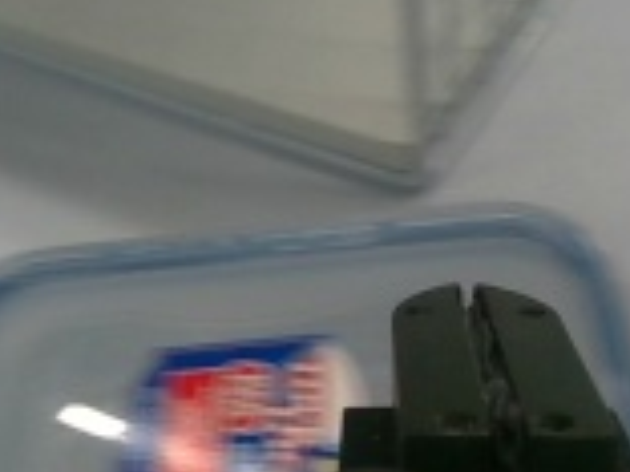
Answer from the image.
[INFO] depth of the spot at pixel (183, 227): 24.3 cm
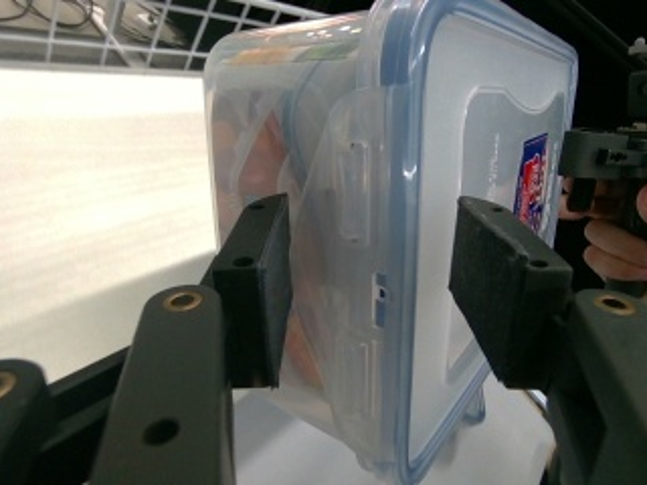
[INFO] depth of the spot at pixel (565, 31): 101.9 cm
